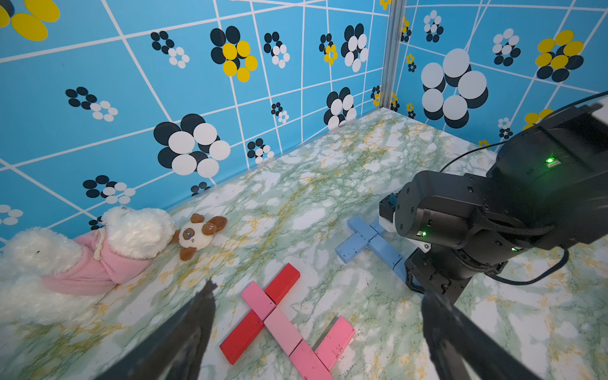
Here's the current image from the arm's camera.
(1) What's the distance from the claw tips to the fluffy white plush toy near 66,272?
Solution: 42.6 centimetres
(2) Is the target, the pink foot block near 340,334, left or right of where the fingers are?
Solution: right
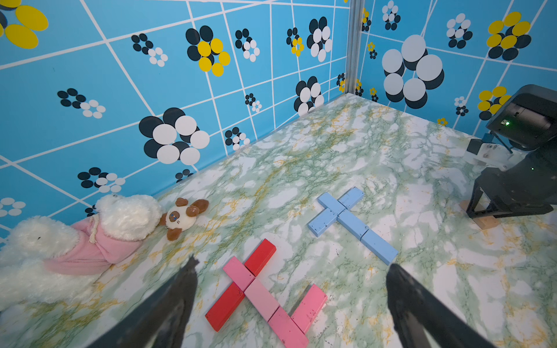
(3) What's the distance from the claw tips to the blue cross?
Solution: 35.9 centimetres
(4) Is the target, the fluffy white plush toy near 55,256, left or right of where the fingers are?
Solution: left
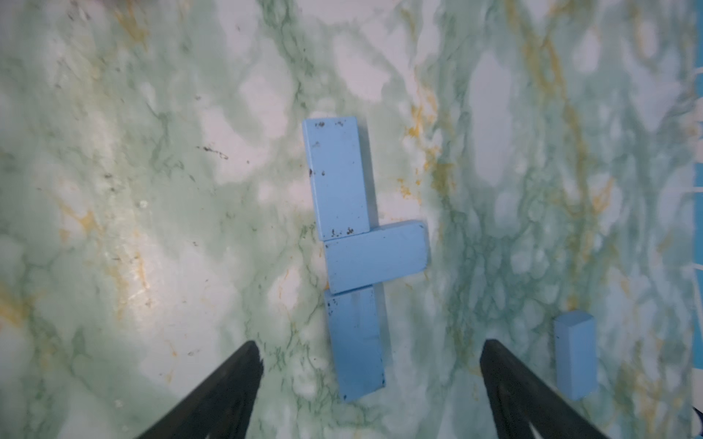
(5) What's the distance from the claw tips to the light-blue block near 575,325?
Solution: 19.9 centimetres
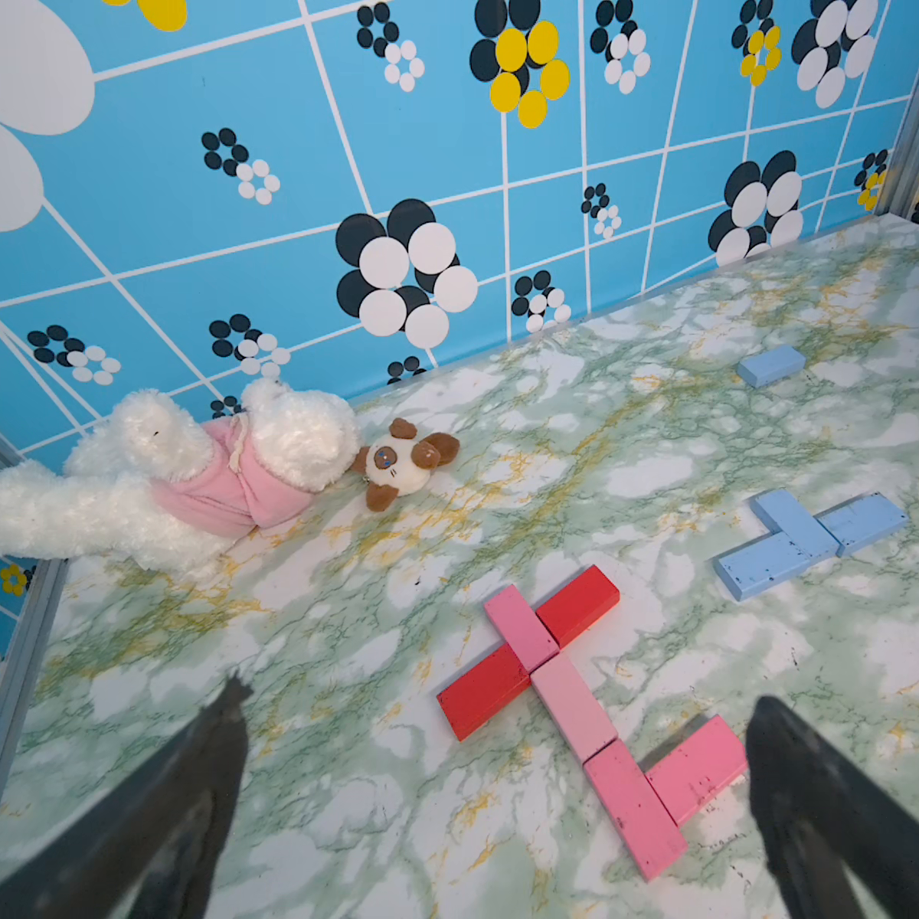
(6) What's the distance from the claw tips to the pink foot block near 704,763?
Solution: 29.1 centimetres
